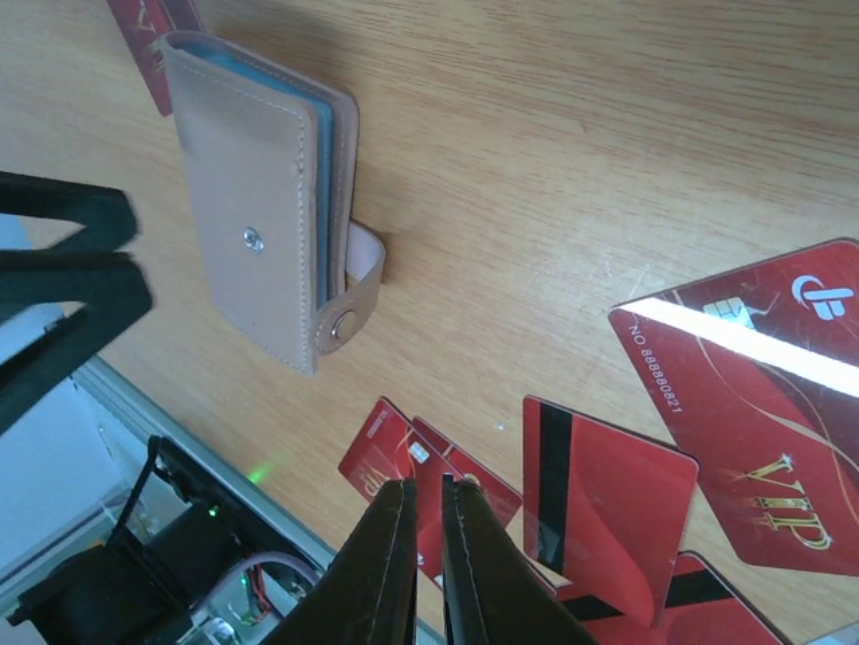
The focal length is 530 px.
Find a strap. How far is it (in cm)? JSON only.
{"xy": [344, 315], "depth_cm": 15.7}
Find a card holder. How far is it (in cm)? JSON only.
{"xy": [266, 135], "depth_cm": 15.5}
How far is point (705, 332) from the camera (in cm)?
12.2
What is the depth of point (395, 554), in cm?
6.9
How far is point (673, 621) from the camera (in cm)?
17.8
